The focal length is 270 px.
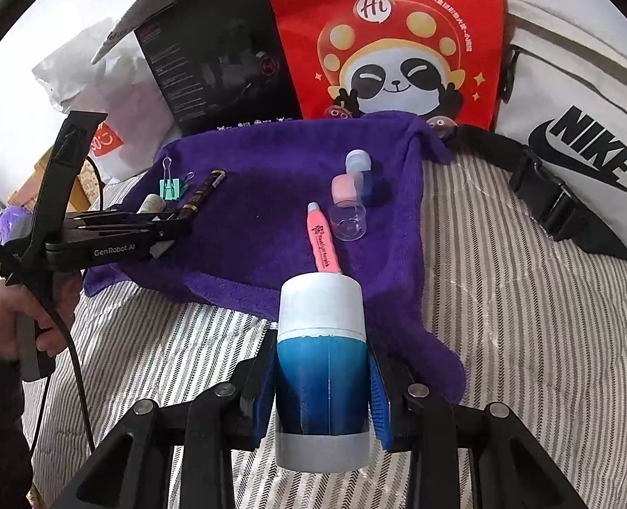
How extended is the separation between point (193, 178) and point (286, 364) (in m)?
0.305

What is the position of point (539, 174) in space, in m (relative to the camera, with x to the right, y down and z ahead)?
(0.191, -0.072, 0.167)

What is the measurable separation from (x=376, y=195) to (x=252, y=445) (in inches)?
8.29

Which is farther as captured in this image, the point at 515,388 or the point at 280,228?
the point at 280,228

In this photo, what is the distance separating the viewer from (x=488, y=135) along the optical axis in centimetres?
22.7

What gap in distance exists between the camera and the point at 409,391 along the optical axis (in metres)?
0.072

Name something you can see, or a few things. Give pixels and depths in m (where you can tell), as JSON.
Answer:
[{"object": "striped cover", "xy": [516, 322], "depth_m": 0.143}, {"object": "pale blue capsule", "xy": [358, 167], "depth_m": 0.231}, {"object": "white cap", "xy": [321, 306], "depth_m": 0.098}, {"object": "pink pen", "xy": [321, 242], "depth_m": 0.197}, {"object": "pink capsule", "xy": [344, 191], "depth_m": 0.218}, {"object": "clear cup", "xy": [349, 224]}]

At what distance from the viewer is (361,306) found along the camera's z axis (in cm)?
10.8

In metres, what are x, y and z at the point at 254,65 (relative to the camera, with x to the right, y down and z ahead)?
(-0.073, -0.231, 0.270)

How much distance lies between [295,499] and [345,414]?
9.5 cm

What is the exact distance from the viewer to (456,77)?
8.17 inches

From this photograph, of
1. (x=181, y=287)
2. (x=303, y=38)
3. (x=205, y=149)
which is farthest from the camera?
(x=205, y=149)

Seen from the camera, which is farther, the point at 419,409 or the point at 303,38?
the point at 303,38

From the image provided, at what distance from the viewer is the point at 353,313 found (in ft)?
0.332

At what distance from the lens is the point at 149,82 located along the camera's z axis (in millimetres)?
301

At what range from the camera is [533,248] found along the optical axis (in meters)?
0.171

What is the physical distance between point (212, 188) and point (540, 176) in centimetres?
32.5

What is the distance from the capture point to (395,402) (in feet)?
0.224
